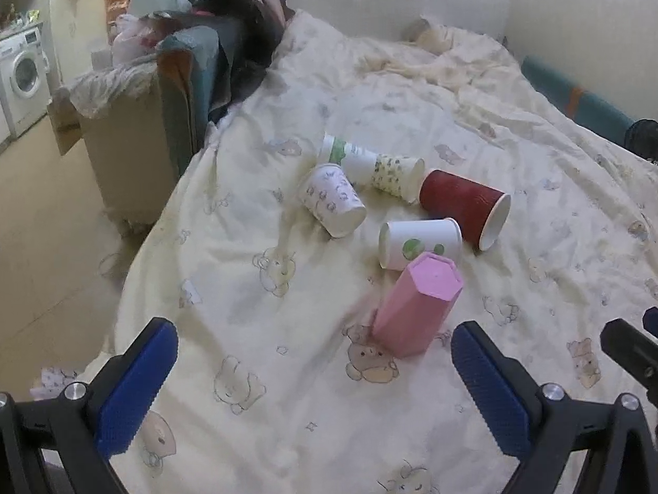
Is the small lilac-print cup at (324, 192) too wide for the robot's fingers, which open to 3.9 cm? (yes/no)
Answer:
Yes
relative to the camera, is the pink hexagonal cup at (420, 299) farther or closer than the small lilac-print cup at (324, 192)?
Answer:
Closer
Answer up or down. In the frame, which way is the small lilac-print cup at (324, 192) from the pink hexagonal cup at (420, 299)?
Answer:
Up
